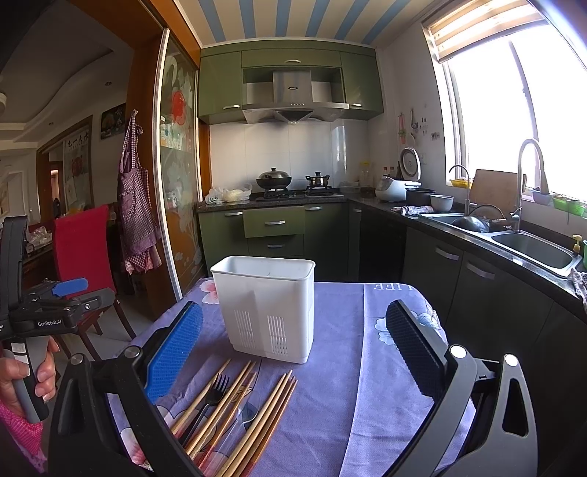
**i need the depth for the spot at <332, 378>
I need it in feet. Roughly is fine.**
1 ft

**The spot at <174, 113> closer than 6 ft to the lens?
A: No
B: Yes**
B

**In terms of distance to the camera, which is greater: the spot at <379, 197> or the spot at <369, 160>?
A: the spot at <379, 197>
B: the spot at <369, 160>**
B

**What's the camera's distance to the spot at <294, 138>?
A: 13 ft
B: 24 ft
C: 4 ft
D: 7 ft**
D

**I want to know how far the spot at <355, 79> is from the camera.
A: 5 ft
B: 3 ft**
A

